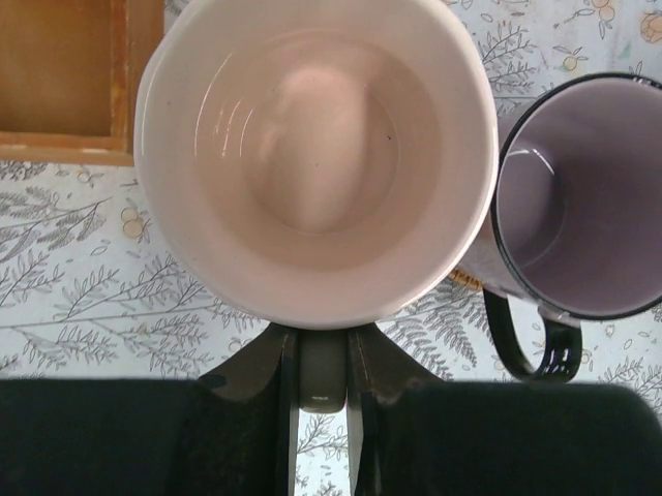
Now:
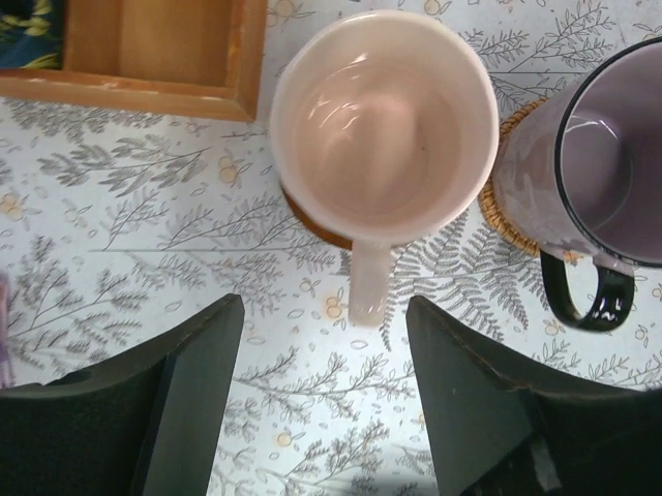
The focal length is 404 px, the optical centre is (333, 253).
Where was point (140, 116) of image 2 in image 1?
[16, 166]
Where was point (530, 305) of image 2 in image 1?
[476, 341]
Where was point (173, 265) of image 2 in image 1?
[75, 337]
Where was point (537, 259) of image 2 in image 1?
[480, 294]
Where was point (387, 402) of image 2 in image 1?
[337, 461]
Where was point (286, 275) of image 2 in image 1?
[211, 336]
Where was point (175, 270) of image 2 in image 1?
[78, 343]
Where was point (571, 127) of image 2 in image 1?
[506, 157]
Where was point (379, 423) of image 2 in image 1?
[330, 485]
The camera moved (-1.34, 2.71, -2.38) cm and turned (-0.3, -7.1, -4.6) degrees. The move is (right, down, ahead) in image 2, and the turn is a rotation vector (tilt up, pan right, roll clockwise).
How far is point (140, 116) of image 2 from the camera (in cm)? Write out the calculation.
Same point in image 1: (16, 166)
Lens distortion: small
Corrected for the turn = (16, 166) rotated by (0.3, 7.1, 4.6) degrees = (97, 150)
Parallax in x = 97 − 140 = -43 px
Pixels from centre = 97 − 333 = -236 px
Depth = (focal length × move right − pixels from centre × move ahead) / parallax = (404 × (-1.34) − (-236) × (-2.38)) / (-43) = (-541.36 − 561.68) / (-43) = -1103.04 / (-43) = 25.7 cm
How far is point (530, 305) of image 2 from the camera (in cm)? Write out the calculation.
Same point in image 1: (476, 341)
Lens distortion: small
Corrected for the turn = (476, 341) rotated by (0.3, 7.1, 4.6) degrees = (527, 357)
Parallax in y = 357 − 305 = 52 px
Pixels from centre = 357 − 253 = 104 px
Depth = (focal length × move down − pixels from centre × move ahead) / parallax = (404 × 2.71 − 104 × (-2.38)) / 52 = (1094.84 − (-247.52)) / 52 = 1342.36 / 52 = 25.8 cm
